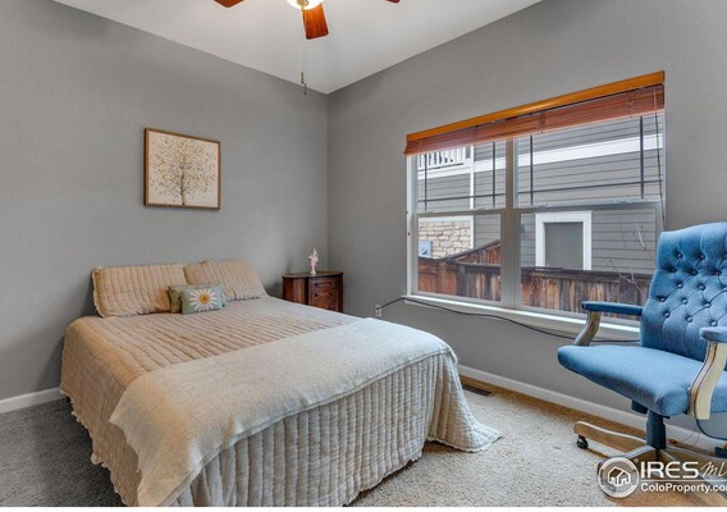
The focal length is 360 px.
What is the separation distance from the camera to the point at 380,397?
1.60 m

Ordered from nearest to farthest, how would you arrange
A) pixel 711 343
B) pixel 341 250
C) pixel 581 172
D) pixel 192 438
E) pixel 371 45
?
pixel 192 438
pixel 711 343
pixel 581 172
pixel 371 45
pixel 341 250

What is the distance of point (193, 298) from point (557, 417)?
249 cm

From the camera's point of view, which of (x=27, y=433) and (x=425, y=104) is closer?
(x=27, y=433)

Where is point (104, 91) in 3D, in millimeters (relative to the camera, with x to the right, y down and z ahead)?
(-1905, -1208, 2537)

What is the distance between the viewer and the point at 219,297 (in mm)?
2653

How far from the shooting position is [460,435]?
6.21ft

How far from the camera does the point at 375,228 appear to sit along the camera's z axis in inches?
141

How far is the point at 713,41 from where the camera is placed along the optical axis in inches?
75.7

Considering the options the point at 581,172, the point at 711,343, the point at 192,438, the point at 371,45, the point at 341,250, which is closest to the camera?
the point at 192,438

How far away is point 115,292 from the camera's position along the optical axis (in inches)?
95.2

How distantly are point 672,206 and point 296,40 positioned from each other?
2.81m

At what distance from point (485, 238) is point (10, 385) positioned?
137 inches

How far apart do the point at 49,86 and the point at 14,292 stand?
1.39m

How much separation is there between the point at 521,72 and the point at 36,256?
3561 mm

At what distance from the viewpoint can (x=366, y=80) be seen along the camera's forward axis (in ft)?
11.8

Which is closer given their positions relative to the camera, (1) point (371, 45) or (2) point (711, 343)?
(2) point (711, 343)

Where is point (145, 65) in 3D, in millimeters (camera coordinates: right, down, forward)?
(-1708, -1486, 2712)

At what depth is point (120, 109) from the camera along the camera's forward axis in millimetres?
2615

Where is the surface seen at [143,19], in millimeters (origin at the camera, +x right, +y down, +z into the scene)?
(-1620, -1740, 2549)

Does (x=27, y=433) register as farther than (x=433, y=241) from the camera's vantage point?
No

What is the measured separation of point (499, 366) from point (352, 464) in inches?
65.3

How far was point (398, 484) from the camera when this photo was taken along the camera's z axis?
1.63 metres
